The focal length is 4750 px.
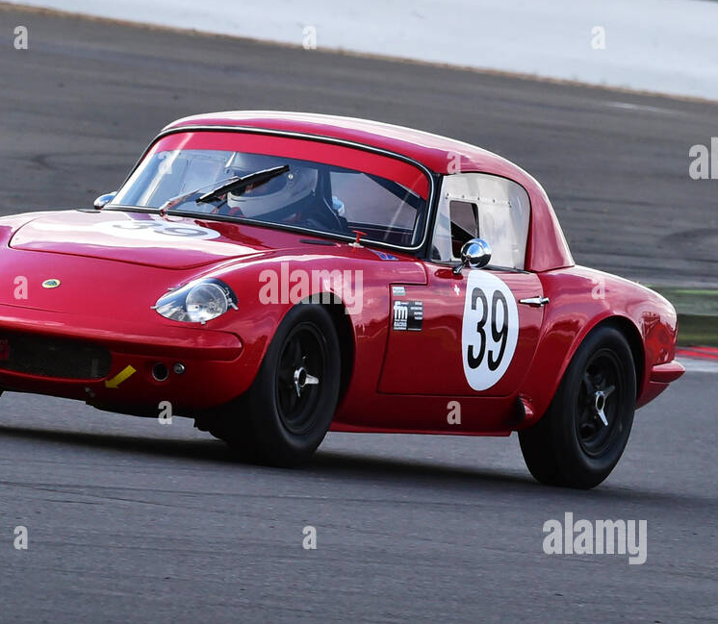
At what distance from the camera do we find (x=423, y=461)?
66.3 ft

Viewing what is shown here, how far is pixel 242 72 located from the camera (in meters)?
43.5

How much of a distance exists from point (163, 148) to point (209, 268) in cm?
264

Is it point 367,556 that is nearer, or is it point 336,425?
point 367,556

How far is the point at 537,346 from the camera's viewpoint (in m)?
18.7

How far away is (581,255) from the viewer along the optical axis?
33.0 metres

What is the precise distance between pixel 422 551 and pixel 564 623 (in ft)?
5.59

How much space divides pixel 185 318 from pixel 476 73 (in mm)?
33017

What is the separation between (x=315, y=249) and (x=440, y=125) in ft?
76.6

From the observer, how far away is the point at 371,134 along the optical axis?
61.0 feet

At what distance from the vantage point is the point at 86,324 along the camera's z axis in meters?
16.0

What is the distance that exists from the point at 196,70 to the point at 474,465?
23.1m

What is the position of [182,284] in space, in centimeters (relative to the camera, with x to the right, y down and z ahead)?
(-60, -9, 1614)

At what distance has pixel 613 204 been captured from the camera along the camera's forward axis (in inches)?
1480

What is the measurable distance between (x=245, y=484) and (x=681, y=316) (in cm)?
1468

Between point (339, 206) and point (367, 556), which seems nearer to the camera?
point (367, 556)

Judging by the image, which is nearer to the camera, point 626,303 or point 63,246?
point 63,246

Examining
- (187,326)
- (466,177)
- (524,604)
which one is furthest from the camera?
(466,177)

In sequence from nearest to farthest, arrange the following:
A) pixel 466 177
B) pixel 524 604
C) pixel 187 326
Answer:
1. pixel 524 604
2. pixel 187 326
3. pixel 466 177

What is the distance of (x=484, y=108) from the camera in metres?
43.6

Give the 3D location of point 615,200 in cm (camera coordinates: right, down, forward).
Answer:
(205, -89, 3796)

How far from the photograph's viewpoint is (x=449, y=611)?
1281 cm

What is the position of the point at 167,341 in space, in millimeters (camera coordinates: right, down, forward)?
(-637, 100, 15830)
